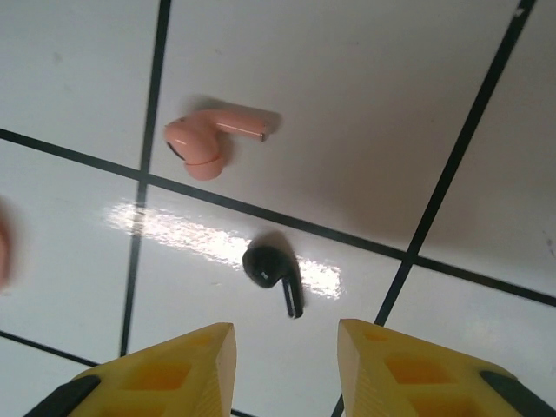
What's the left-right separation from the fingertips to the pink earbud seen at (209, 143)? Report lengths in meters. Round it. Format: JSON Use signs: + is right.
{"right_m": -0.02}
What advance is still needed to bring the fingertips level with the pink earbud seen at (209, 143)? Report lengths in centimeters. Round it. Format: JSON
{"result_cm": 4}
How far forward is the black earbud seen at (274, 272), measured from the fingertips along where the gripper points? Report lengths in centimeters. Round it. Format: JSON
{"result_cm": 3}
